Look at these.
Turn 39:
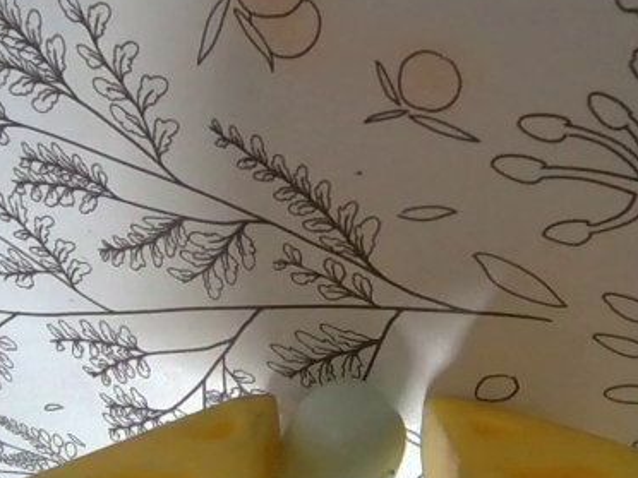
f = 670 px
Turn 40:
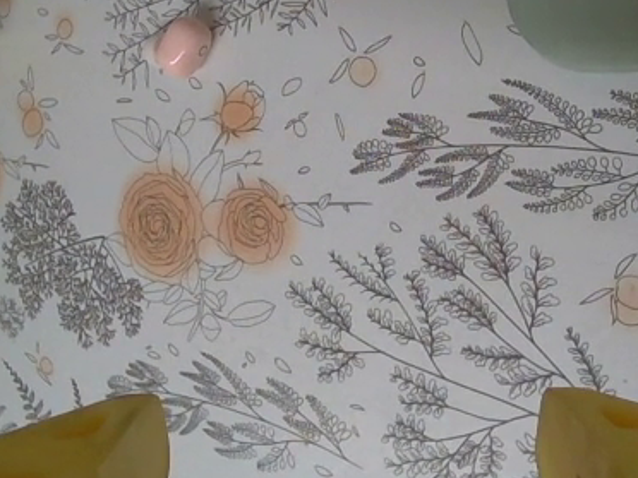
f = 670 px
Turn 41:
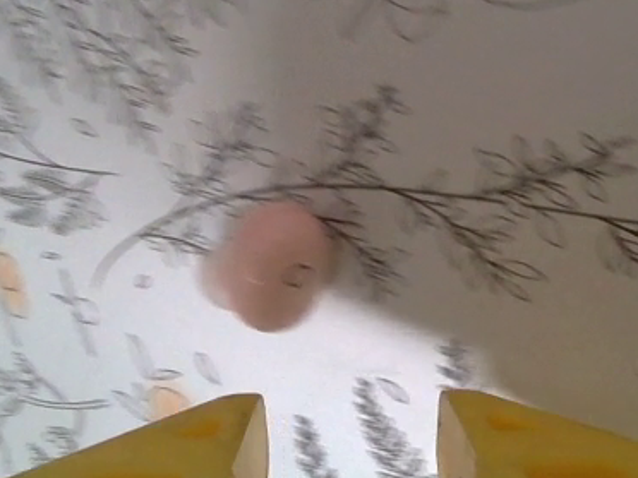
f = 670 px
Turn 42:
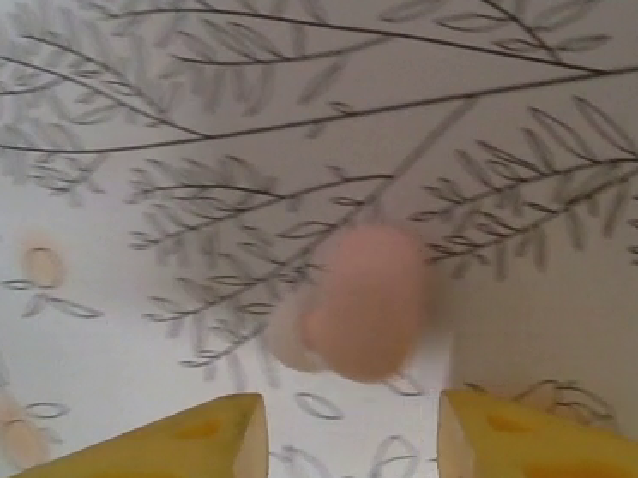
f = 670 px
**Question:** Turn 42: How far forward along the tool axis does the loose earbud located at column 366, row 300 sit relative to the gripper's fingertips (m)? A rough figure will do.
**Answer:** Close to 0.01 m.

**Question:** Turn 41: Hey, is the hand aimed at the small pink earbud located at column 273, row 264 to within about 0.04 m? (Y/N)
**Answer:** Y

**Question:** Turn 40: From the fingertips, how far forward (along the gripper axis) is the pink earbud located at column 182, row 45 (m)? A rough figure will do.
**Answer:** 0.15 m more.

